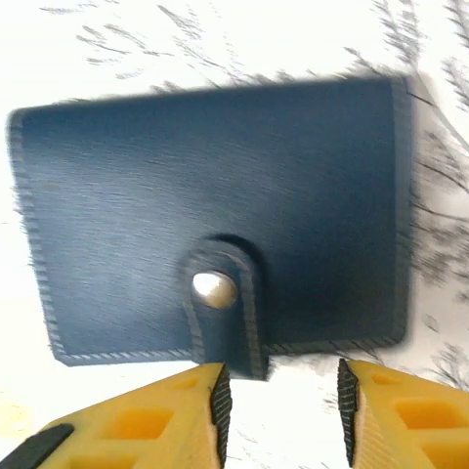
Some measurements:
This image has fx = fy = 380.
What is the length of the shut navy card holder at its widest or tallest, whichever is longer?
4.2 in.

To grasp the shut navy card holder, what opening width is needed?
2.9 in.

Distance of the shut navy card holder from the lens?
3.9 in.

